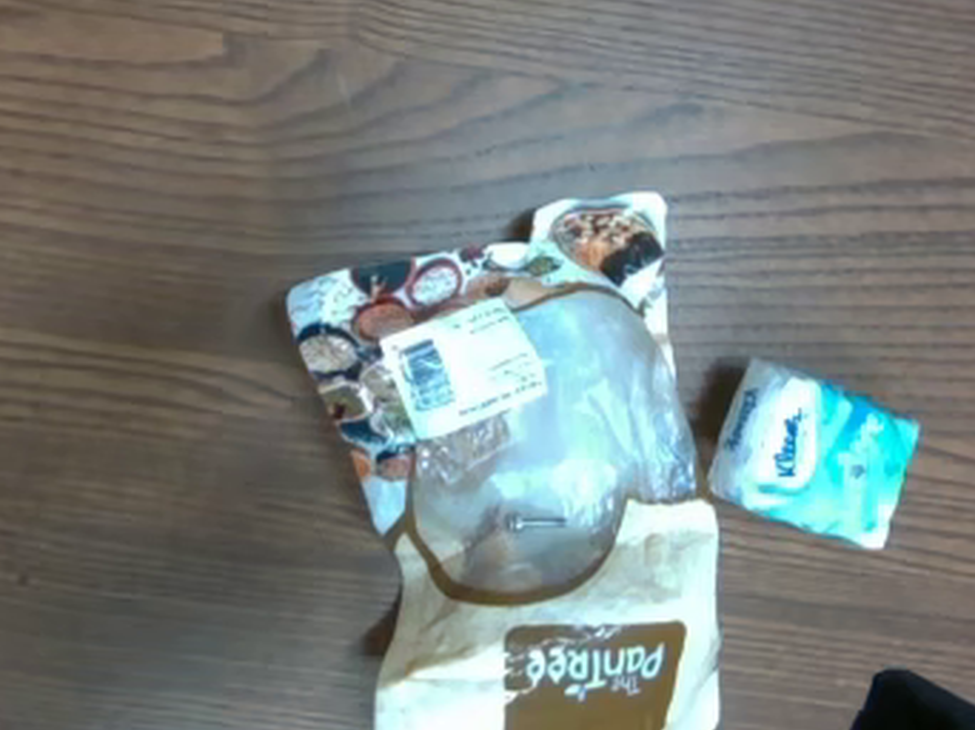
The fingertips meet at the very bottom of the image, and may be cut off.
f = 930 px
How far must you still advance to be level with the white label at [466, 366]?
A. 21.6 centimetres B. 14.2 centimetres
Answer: A. 21.6 centimetres
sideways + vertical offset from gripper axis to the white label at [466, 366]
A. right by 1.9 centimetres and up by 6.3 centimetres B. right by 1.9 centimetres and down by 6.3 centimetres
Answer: B. right by 1.9 centimetres and down by 6.3 centimetres
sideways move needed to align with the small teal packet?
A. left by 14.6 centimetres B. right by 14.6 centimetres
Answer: B. right by 14.6 centimetres
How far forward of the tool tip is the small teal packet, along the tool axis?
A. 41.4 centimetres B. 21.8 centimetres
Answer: B. 21.8 centimetres
